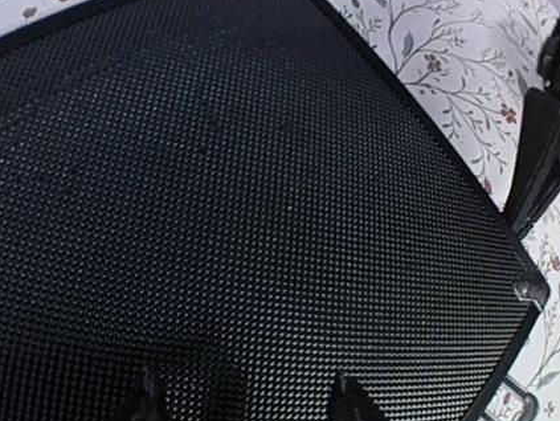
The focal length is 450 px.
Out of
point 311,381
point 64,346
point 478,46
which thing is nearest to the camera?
point 64,346

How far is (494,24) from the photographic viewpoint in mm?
353

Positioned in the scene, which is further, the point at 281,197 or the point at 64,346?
the point at 281,197

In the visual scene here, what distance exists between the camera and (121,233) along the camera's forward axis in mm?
115

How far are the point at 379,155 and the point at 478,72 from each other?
21.2 cm

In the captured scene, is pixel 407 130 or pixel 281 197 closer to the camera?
pixel 281 197

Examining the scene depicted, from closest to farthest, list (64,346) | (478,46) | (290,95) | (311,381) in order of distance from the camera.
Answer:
(64,346), (311,381), (290,95), (478,46)

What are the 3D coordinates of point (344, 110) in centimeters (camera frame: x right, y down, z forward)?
(2.4, -3.6, 15.8)

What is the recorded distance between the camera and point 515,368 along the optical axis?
0.765ft

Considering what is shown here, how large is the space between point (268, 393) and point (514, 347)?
0.100 metres

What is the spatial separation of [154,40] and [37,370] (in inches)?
4.23

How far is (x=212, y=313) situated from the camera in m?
0.118

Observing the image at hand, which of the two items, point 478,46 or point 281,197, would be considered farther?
point 478,46

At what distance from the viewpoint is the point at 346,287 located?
5.33 inches

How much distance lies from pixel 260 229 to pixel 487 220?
9.6 centimetres

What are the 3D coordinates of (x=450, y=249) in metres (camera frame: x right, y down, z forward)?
(0.062, 0.015, 0.156)

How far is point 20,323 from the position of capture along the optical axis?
0.320ft

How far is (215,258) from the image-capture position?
12.4cm

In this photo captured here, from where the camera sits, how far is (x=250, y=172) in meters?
0.137

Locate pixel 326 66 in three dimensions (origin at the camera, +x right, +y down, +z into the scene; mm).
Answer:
(18, -53, 162)

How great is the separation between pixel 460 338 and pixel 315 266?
60 millimetres

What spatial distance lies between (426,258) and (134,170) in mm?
100

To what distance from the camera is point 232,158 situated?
0.445 feet
